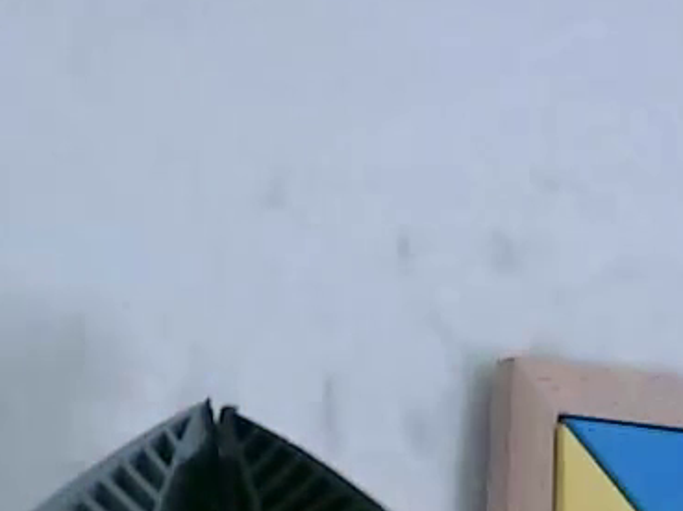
- pixel <100, 119> depth estimate: 16.9 cm
- pixel <661, 39> camera depth: 20.3 cm
- camera depth of pixel <62, 254>: 16.0 cm
- pixel <397, 158> depth estimate: 18.1 cm
- viewer distance to pixel <267, 204>: 17.2 cm
